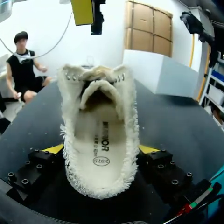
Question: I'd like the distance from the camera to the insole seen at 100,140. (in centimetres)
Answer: 11.4

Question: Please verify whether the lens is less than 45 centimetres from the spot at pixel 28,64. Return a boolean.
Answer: False

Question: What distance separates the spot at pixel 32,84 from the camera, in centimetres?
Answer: 98.6

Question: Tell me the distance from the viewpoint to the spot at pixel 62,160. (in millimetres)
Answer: 82

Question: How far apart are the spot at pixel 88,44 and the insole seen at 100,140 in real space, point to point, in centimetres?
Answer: 147.7

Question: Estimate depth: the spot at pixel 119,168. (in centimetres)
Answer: 8.5

